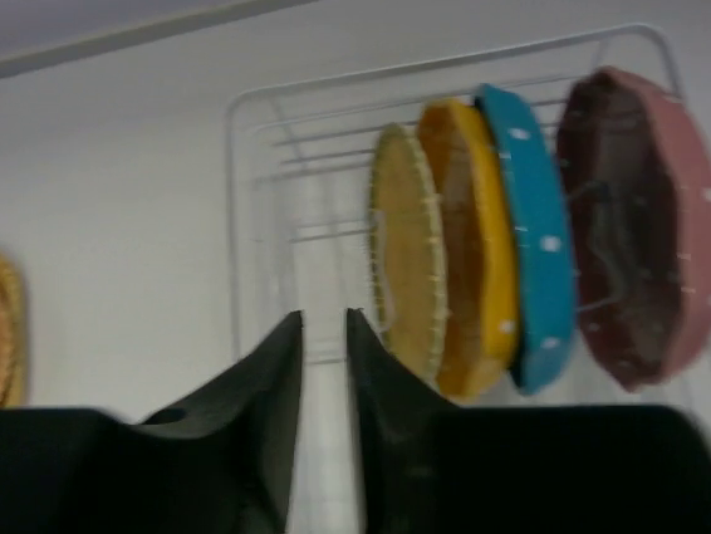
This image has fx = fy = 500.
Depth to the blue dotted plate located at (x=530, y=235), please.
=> approximately 0.226 metres
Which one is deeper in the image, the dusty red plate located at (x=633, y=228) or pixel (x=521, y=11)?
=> pixel (x=521, y=11)
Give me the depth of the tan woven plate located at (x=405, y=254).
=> approximately 0.328 metres
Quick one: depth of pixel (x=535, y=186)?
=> approximately 0.231 metres
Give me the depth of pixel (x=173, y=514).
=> approximately 0.046 metres
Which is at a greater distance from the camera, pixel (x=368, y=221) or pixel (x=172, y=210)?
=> pixel (x=172, y=210)
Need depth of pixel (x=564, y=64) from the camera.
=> approximately 0.457 metres
